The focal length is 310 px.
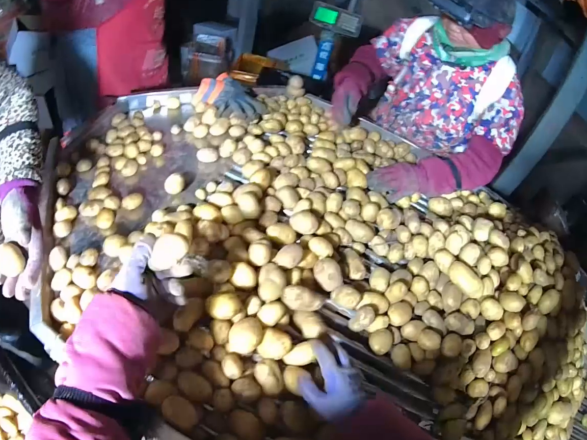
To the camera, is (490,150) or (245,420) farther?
(490,150)

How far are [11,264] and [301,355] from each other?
0.449 m

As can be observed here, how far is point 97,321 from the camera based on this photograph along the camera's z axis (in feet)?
0.874

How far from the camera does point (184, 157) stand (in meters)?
0.717

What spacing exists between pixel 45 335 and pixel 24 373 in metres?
0.269

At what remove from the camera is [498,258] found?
58.5 cm

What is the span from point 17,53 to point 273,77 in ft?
5.273

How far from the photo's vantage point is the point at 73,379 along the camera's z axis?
225 mm

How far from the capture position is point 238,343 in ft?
1.389

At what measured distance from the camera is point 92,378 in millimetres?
231

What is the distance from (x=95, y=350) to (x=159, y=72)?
1216 millimetres

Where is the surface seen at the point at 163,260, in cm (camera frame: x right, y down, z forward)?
(-16.1, 4.9, 36.3)

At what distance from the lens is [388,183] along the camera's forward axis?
2.487 feet

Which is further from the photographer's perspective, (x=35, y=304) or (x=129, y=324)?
(x=35, y=304)

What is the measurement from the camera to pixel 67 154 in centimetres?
62.4

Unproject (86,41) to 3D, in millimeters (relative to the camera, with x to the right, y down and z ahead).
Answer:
(-656, -639, 767)

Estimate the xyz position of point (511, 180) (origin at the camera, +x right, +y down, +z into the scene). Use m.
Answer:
(0.911, -0.177, 1.050)

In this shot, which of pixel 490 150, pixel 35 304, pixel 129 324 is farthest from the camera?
pixel 490 150

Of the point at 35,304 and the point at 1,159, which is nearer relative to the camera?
the point at 1,159

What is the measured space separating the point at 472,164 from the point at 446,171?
0.083 m

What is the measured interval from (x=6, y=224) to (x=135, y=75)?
36.38 inches

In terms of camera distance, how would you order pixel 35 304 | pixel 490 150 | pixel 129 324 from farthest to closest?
pixel 490 150 → pixel 35 304 → pixel 129 324

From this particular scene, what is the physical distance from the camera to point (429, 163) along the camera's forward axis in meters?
0.779
